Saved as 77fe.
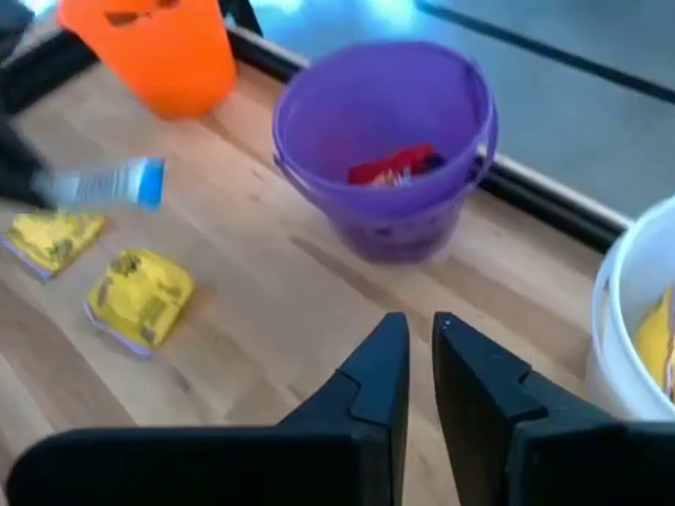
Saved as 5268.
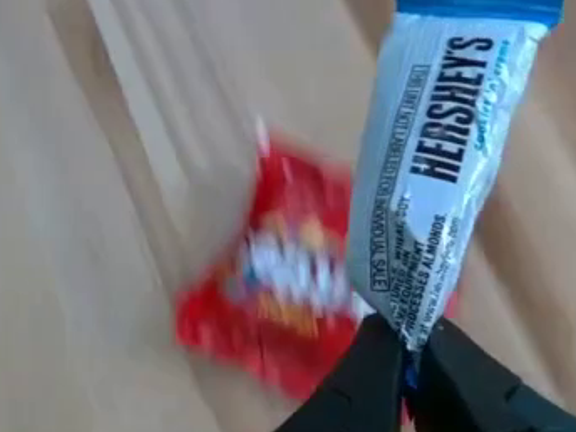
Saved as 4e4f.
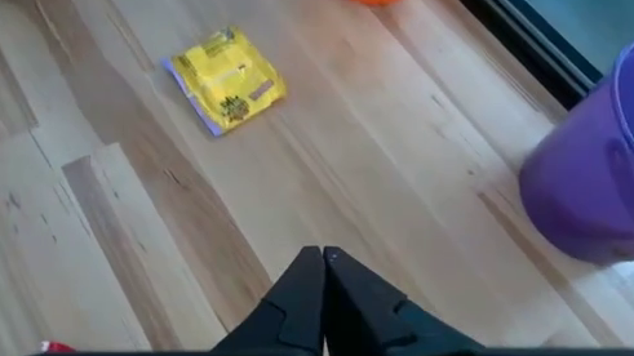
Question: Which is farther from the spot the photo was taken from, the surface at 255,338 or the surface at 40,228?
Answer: the surface at 40,228

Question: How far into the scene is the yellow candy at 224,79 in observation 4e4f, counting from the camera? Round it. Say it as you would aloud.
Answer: thirty-four centimetres

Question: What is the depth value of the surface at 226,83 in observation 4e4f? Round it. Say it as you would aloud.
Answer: thirty-four centimetres

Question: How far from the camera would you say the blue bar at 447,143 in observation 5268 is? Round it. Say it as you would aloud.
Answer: ten centimetres

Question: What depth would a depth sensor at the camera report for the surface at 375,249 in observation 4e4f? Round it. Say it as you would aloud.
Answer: thirty-one centimetres

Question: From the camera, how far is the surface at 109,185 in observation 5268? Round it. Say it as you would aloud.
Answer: twenty centimetres

